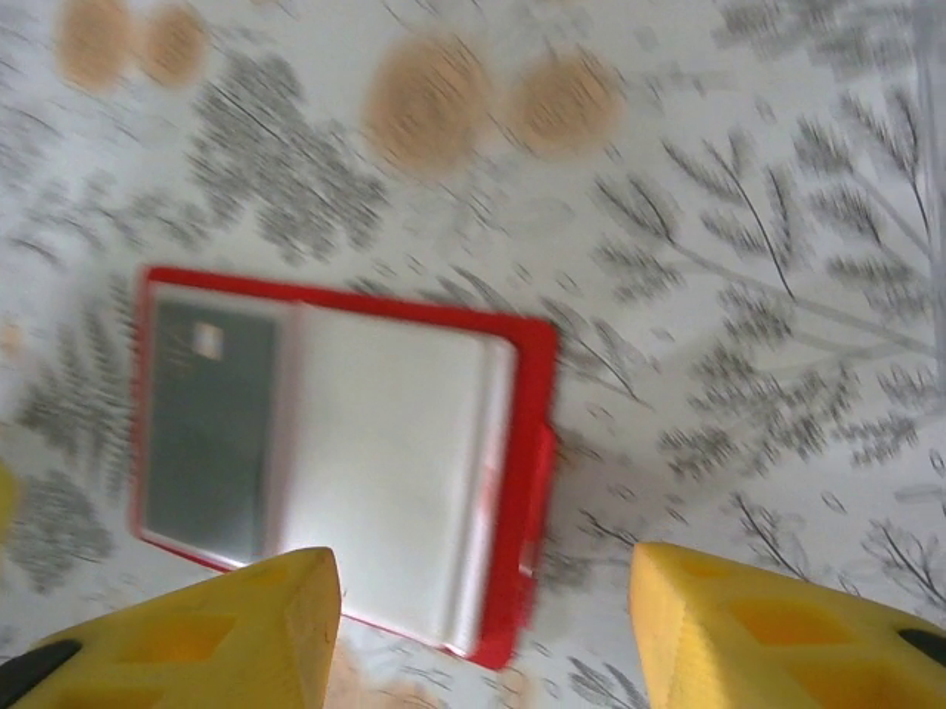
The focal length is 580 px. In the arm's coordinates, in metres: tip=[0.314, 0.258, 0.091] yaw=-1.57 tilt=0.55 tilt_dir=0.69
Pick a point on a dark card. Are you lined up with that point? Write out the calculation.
Dark card: pixel (207, 421)
Where the gripper would land: (579, 472)
Gap right in the picture ≈ -0.134 m
Gap up in the picture ≈ 0.010 m
Picture right, in the arm's axes = (cos(yaw), sin(yaw)) = (cos(-1.57), sin(-1.57)) = (0.001, -1.000)
Picture up, in the arm's axes = (-sin(yaw), cos(yaw)) = (1.000, 0.001)
Move = gap right × picture right + gap up × picture up = -0.134 × (0.001, -1.000) + 0.010 × (1.000, 0.001) = (0.010, 0.134) m
Target = tip + move = (0.314, 0.258) + (0.010, 0.134) = (0.324, 0.392) m
Distance to move = √(0.010² + 0.134²) = 0.134 m
Lined up (within 0.02 m)? 0.134 ≥ 0.02, so no
